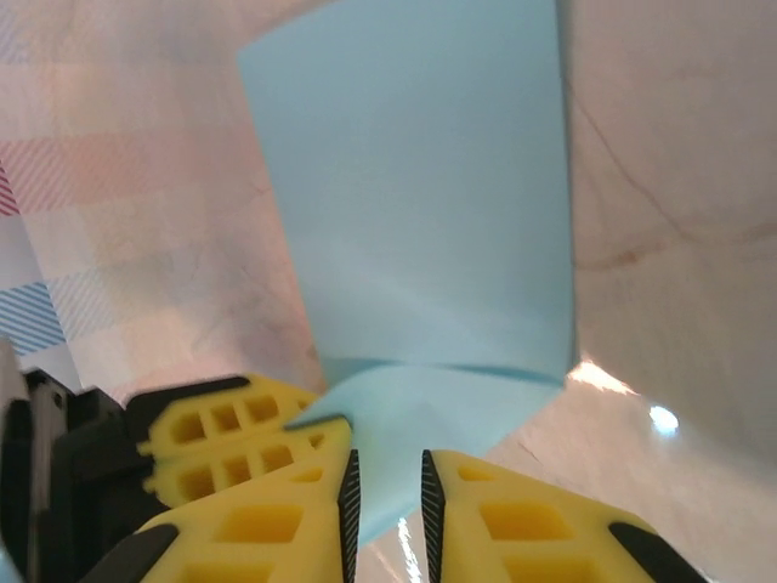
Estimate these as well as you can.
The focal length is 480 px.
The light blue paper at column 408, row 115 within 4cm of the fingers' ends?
Nope
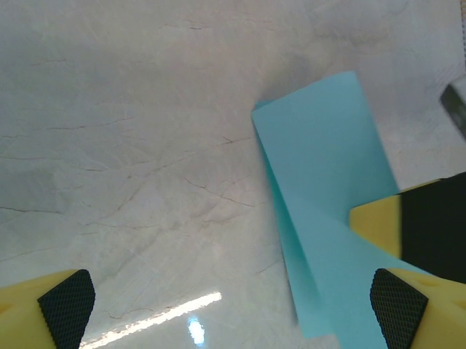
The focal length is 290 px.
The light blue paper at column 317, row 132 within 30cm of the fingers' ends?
Yep
